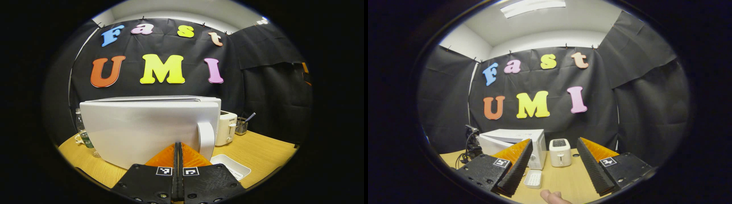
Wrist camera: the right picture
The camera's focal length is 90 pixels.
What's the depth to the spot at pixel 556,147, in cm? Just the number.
49.7

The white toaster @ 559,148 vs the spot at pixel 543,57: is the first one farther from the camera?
No.

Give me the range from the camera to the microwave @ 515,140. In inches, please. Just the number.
18.0

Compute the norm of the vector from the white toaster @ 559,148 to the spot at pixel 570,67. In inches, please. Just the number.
36.7

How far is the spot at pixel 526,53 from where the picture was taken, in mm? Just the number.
1058

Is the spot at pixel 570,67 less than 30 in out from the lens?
No.

